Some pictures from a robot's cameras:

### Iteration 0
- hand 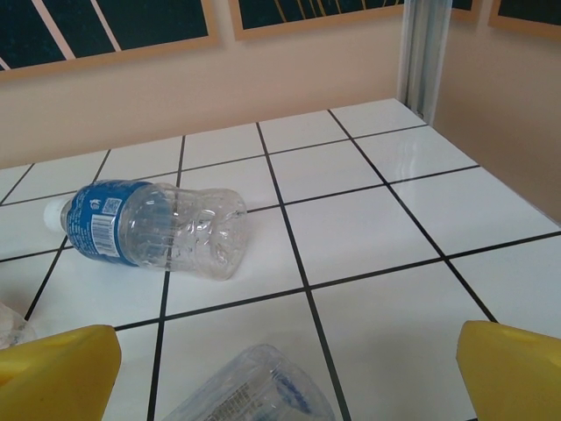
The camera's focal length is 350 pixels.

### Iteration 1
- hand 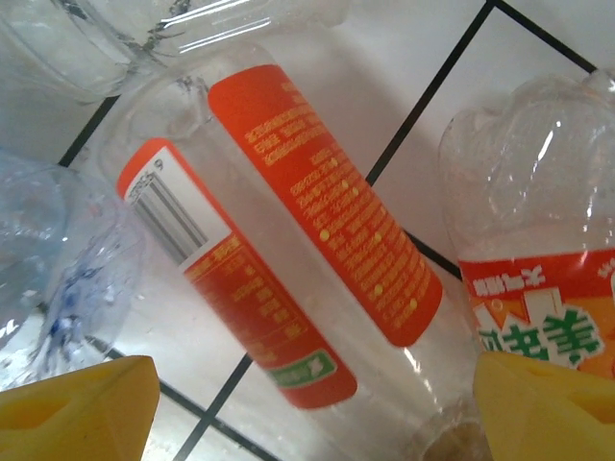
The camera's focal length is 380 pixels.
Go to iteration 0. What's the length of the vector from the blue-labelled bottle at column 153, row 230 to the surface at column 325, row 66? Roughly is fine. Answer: Approx. 13 in
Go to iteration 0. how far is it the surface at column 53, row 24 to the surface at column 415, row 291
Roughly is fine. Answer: Approx. 18 in
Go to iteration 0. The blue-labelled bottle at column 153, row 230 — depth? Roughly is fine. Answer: Approx. 10 in
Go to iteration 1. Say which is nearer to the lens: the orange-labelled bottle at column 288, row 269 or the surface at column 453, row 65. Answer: The orange-labelled bottle at column 288, row 269
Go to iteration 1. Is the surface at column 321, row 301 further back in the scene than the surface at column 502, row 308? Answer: No
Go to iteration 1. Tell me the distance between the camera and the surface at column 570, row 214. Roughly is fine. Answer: Approx. 4 in
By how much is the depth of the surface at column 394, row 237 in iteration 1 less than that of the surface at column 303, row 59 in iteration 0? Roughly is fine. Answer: 14 in
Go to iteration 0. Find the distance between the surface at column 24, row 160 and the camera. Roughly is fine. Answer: Approx. 18 in
